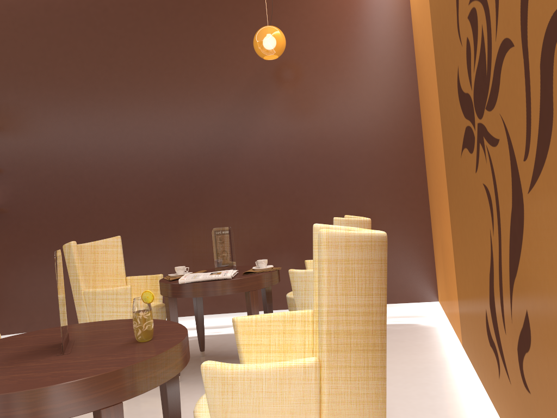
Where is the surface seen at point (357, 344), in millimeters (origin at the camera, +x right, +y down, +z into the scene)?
(217, 373, 1325)

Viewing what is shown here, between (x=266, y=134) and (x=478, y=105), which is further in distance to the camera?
(x=266, y=134)

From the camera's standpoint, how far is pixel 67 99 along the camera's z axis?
5.07 m

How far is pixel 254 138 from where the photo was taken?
4.98 metres

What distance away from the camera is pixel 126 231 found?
507 cm

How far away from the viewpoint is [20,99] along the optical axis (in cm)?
502

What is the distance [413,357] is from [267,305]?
113 cm

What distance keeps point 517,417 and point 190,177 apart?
390 cm

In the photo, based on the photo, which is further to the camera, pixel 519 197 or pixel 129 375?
pixel 519 197

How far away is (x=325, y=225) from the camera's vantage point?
1914mm

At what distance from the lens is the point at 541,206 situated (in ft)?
4.11

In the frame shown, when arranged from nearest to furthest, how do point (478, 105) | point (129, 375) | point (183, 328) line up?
point (129, 375) → point (183, 328) → point (478, 105)

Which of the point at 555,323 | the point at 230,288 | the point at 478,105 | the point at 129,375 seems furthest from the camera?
the point at 230,288

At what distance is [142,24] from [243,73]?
1.21 m

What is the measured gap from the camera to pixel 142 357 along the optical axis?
4.71 feet

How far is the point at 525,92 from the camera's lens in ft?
4.25

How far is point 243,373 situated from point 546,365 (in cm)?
84

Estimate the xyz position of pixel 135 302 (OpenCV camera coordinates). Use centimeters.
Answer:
(-48, 31, 163)

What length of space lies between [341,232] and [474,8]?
1.15 meters

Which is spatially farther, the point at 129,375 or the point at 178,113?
the point at 178,113

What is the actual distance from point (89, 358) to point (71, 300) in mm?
3921

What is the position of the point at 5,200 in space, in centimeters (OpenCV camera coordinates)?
(-281, -9, 497)

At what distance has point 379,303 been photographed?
141 centimetres
